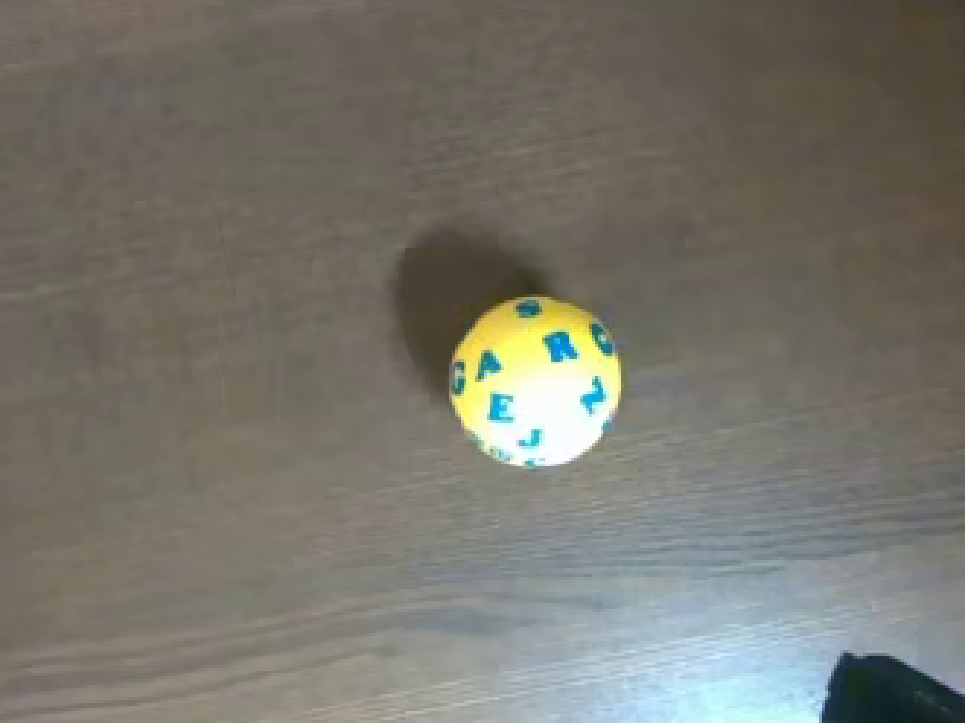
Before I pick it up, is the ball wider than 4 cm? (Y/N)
Y
